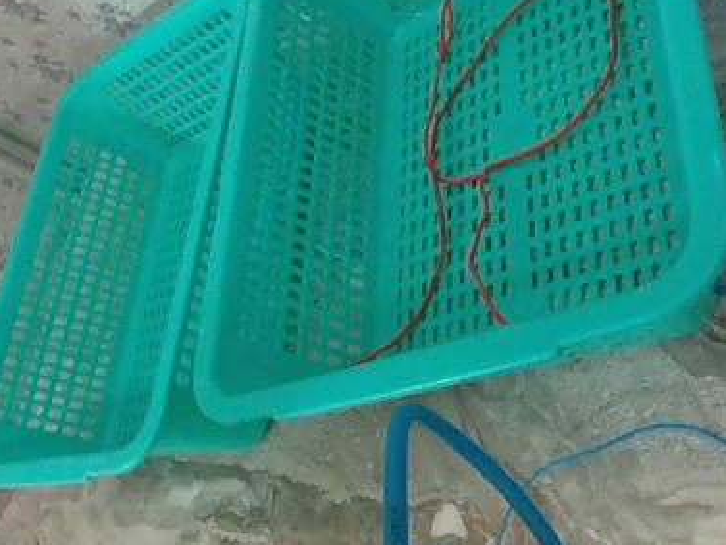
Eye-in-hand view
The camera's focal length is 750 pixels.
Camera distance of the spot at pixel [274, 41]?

approx. 48.5cm

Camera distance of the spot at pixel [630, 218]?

approx. 36.7cm

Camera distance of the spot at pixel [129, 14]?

approx. 66.6cm

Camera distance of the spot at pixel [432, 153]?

approx. 45.7cm

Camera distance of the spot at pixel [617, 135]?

approx. 38.9cm

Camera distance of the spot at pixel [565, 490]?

approx. 33.7cm

